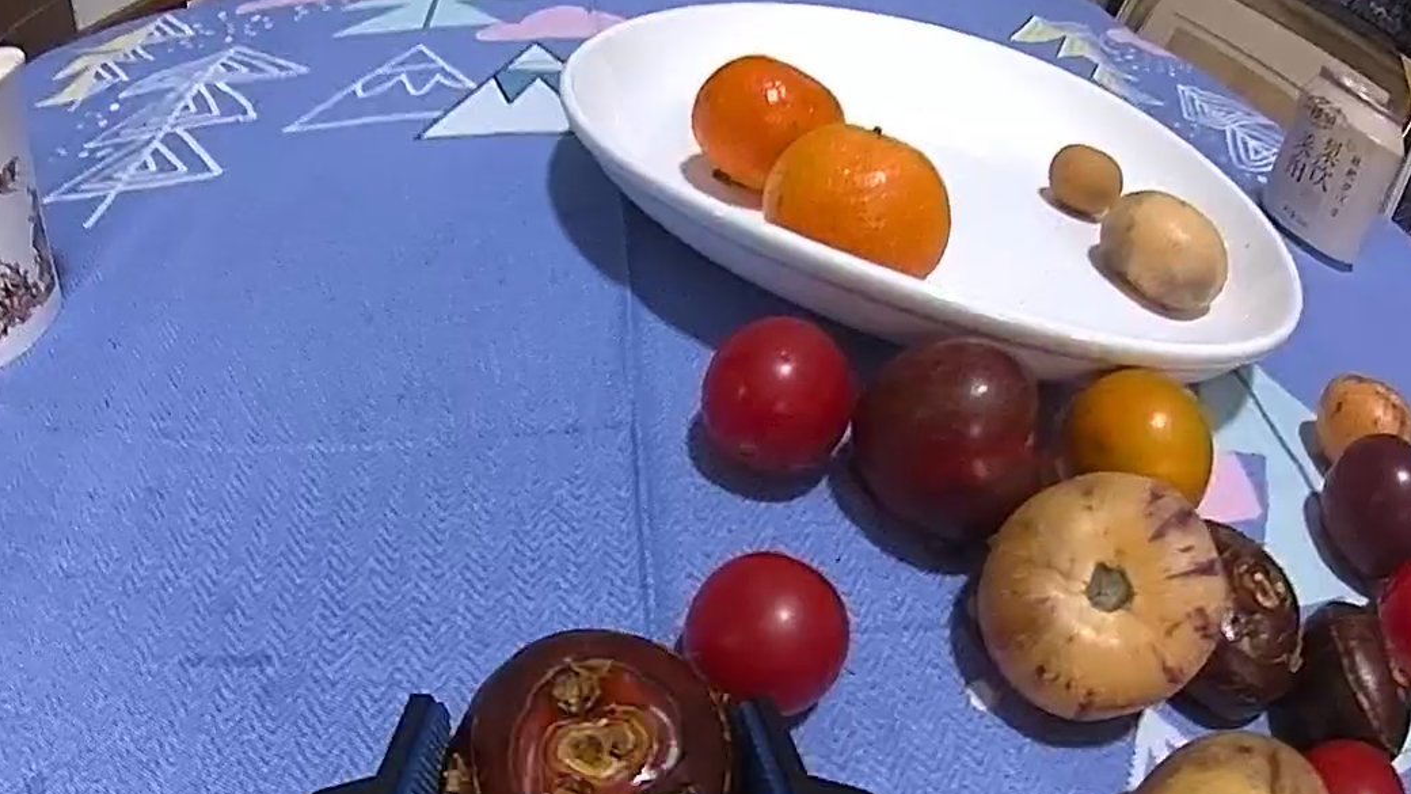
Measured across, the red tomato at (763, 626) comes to 2.6 centimetres.
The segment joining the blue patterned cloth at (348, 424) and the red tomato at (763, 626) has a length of 10.7 centimetres.
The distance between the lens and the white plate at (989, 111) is 30.0 centimetres.
